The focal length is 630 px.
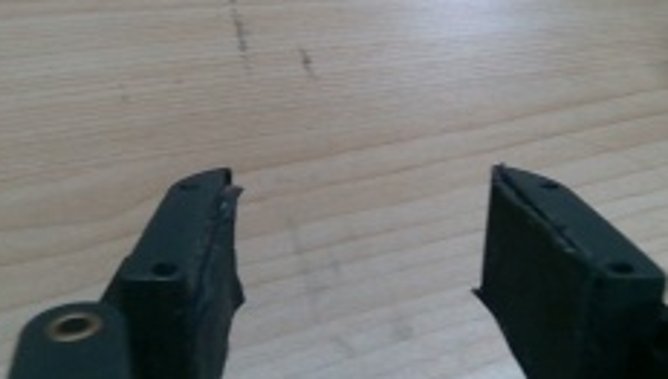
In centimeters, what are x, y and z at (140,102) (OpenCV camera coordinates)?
(-6.3, -2.8, 19.8)

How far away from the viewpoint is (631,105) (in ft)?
0.740

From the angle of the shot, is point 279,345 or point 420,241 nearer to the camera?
point 279,345

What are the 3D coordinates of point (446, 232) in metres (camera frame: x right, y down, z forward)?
(0.032, 0.013, 0.185)

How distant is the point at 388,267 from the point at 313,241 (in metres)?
0.022

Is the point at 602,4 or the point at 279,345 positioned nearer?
the point at 279,345

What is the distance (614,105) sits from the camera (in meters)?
0.225

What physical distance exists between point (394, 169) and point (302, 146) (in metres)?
0.030

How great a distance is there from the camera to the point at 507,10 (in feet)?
0.814

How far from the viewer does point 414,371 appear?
0.524 ft

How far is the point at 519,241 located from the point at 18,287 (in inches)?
5.03

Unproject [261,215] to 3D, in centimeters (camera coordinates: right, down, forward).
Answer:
(-2.1, 0.8, 18.0)

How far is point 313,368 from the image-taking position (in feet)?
0.513

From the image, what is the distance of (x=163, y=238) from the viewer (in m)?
0.080

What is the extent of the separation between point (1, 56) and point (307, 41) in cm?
10.5

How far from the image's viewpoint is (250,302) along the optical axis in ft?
0.540

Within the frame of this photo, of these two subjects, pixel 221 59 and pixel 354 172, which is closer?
pixel 354 172

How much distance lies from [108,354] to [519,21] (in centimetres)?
22.1

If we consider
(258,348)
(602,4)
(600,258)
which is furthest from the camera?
(602,4)

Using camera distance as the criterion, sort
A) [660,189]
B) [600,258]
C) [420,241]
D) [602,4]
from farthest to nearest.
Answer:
[602,4] > [660,189] > [420,241] > [600,258]

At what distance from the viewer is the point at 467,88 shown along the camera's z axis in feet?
0.724

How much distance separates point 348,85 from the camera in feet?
0.703

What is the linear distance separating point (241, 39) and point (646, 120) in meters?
0.143
